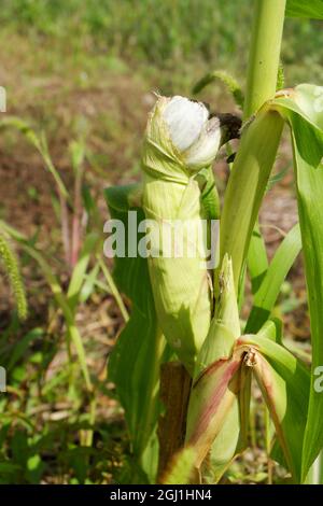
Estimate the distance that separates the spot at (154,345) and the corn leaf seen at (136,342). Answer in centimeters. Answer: 2.0 cm
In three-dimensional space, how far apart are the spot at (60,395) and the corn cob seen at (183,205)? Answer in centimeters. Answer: 45.8 cm
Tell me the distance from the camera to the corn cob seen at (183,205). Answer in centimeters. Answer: 79.5 cm
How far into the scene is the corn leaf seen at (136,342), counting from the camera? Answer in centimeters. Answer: 95.0 cm
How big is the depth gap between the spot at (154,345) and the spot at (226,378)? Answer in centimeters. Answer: 14.8 cm
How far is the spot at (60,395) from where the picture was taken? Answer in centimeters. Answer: 120.0 cm
